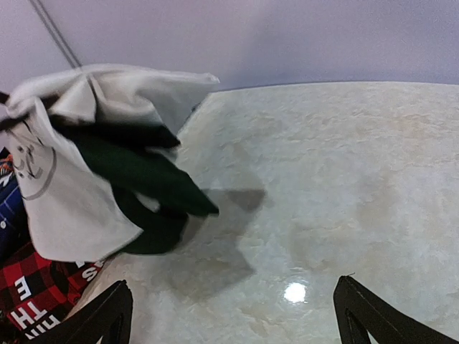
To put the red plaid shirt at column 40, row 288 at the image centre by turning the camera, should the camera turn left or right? left
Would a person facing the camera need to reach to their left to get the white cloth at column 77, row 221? no
